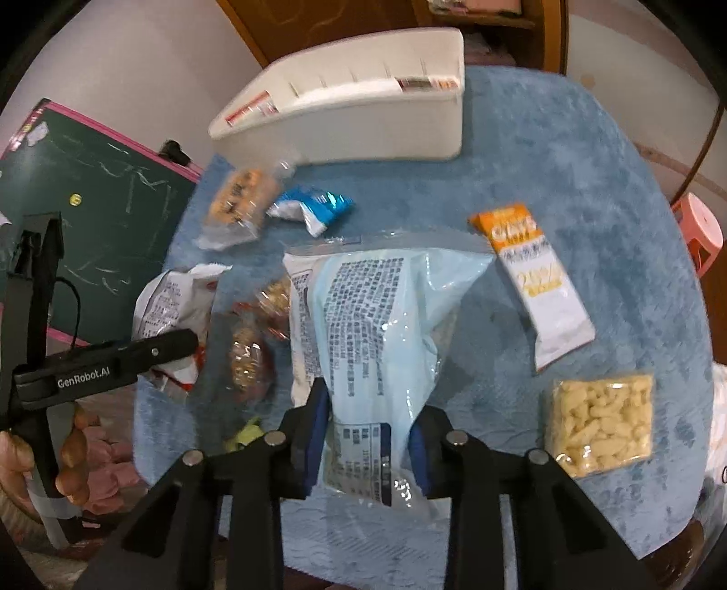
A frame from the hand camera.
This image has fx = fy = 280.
Can you estimate how far the surface at (415, 454) is from the orange-and-white oat bar at pixel (536, 281) (millimeters)? Not visible? Then just say 'null'.
142
How far from the camera would you say the blue foil packet at pixel (314, 206) is (millimeters)? Not visible? Then just say 'null'.
235
